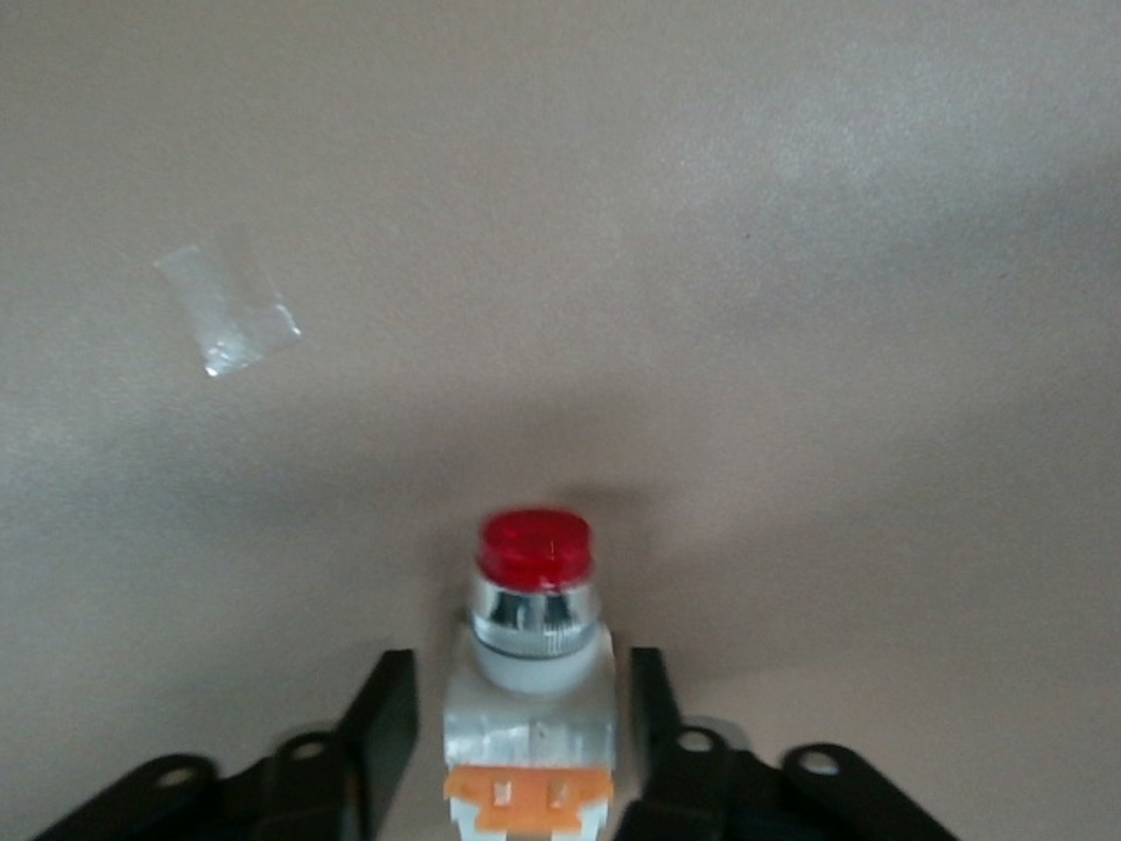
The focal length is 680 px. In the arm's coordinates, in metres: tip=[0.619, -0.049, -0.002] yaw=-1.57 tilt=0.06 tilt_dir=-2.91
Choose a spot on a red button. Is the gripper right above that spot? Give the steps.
Red button: pixel (531, 666)
Spot straight below the gripper: (523, 684)
Gap right in the picture ~ 0.003 m
Gap up in the picture ~ 0.016 m
Picture right, in the arm's axes = (cos(yaw), sin(yaw)) = (cos(-1.57), sin(-1.57)) = (0.001, -1.000)
Picture up, in the arm's axes = (-sin(yaw), cos(yaw)) = (1.000, 0.001)
Move = gap right * picture right + gap up * picture up = 0.003 * (0.001, -1.000) + 0.016 * (1.000, 0.001) = (0.016, -0.003) m
New position = tip + move = (0.619, -0.049) + (0.016, -0.003) = (0.635, -0.052) m
Distance to move = sqrt(0.016**2 + (-0.003)**2) = 0.016 m
Lined up (within 0.02 m)? 0.016 < 0.02, so yes
